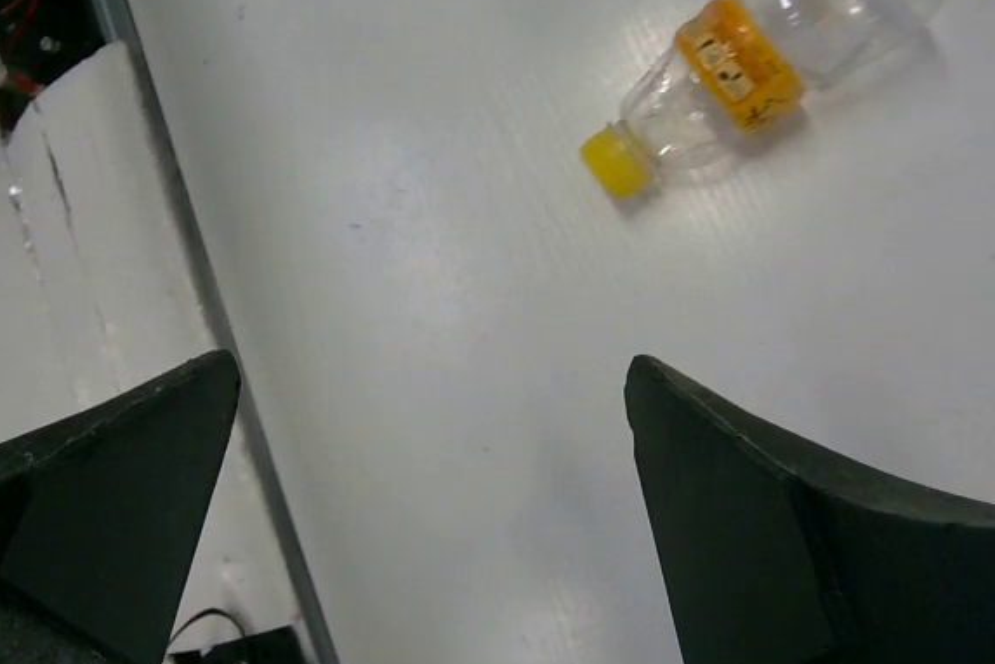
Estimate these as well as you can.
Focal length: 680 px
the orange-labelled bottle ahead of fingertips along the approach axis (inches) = 6.3
